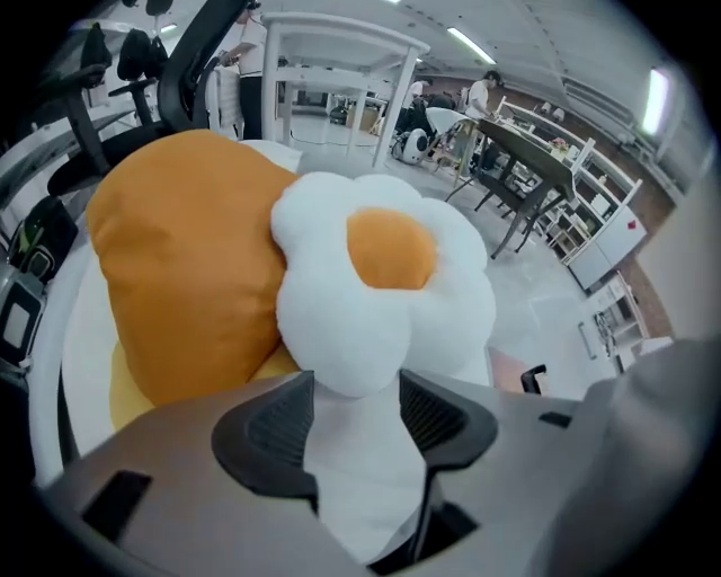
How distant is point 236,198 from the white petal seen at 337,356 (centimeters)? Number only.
21.1

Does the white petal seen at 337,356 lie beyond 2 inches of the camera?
yes

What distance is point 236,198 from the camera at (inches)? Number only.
6.5

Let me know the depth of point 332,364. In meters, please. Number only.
0.138

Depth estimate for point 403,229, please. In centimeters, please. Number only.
20.6

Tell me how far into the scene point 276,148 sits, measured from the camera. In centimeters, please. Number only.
36.5

